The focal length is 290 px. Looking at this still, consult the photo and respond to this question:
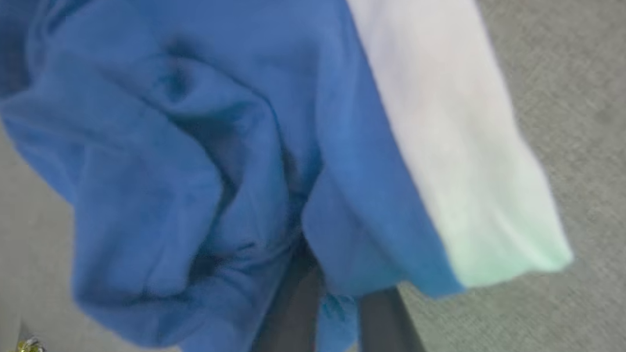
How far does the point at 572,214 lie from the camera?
9.2 centimetres

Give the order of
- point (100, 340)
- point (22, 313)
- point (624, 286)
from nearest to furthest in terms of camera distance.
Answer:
point (624, 286), point (100, 340), point (22, 313)

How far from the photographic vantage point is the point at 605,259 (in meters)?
0.089

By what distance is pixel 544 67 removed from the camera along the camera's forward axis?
95 mm

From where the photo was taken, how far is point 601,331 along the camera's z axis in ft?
0.291

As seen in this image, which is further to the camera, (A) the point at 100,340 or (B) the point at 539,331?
(A) the point at 100,340

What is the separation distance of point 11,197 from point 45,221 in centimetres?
3.1

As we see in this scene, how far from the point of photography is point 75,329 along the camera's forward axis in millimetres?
156

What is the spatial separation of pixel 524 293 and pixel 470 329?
2.3 cm

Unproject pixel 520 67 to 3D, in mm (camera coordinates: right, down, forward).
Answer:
(72, -38, 96)

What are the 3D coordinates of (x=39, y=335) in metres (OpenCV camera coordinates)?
(-0.168, 0.098, 0.170)

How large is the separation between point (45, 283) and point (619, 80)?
28.1cm

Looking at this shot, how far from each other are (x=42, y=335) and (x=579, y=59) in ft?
0.983

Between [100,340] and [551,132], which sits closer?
[551,132]

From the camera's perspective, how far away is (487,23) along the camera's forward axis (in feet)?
0.326

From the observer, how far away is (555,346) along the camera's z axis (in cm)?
9.2

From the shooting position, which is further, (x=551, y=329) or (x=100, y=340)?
(x=100, y=340)

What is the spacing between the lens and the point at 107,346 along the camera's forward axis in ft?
0.487

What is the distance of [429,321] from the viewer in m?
0.102

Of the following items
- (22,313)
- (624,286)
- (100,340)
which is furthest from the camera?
(22,313)

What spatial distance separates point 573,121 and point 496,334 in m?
0.079

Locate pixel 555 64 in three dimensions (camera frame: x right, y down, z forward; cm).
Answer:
(8.3, -3.9, 9.4)
